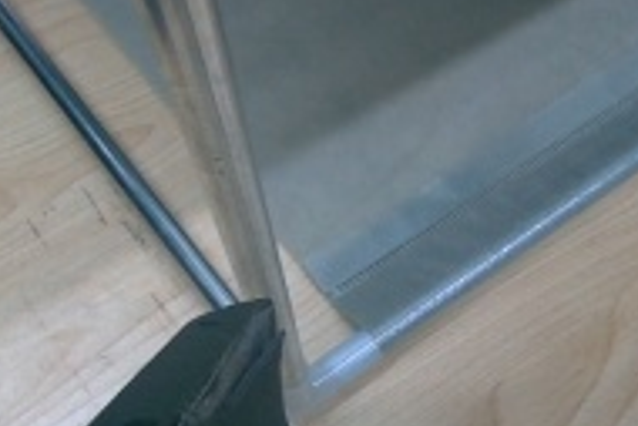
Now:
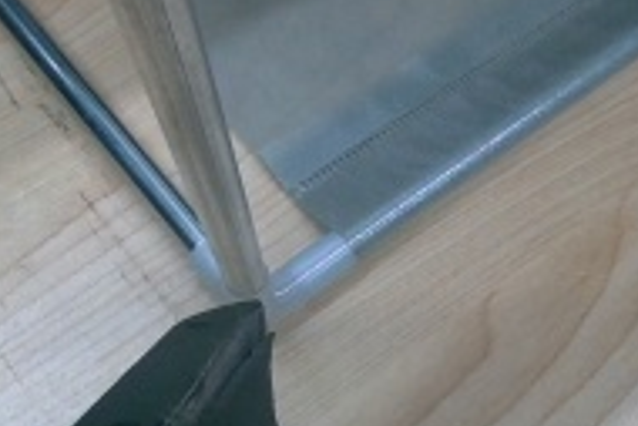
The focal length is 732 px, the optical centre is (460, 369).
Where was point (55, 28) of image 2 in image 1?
[138, 158]
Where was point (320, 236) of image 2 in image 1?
[352, 333]
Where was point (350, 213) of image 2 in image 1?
[379, 313]
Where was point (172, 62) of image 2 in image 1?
[245, 228]
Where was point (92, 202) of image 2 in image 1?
[162, 303]
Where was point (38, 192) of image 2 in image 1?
[119, 295]
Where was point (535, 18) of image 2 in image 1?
[541, 144]
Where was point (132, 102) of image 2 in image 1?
[198, 219]
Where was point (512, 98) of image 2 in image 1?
[519, 213]
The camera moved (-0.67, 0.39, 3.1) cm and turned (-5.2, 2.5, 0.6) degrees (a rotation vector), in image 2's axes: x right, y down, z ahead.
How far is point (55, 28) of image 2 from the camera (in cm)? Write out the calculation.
Match in image 1: (138, 158)
Lens distortion: small
Corrected for the turn = (138, 158) rotated by (5.2, -2.5, -0.6) degrees = (86, 82)
Parallax in y = 82 - 28 = 54 px
Pixels from centre = 82 - 369 = -287 px
Depth = (focal length * move down - pixels from centre * move ahead) / parallax = (732 * 0.39 - (-287) * 3.1) / 54 = (285.48 - (-889.7)) / 54 = 1175.18 / 54 = 21.8 cm
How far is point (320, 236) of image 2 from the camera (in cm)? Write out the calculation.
Match in image 1: (352, 333)
Lens distortion: small
Corrected for the turn = (352, 333) rotated by (5.2, -2.5, -0.6) degrees = (317, 267)
Parallax in y = 267 - 236 = 31 px
Pixels from centre = 267 - 369 = -102 px
Depth = (focal length * move down - pixels from centre * move ahead) / parallax = (732 * 0.39 - (-102) * 3.1) / 31 = (285.48 - (-316.2)) / 31 = 601.68 / 31 = 19.4 cm
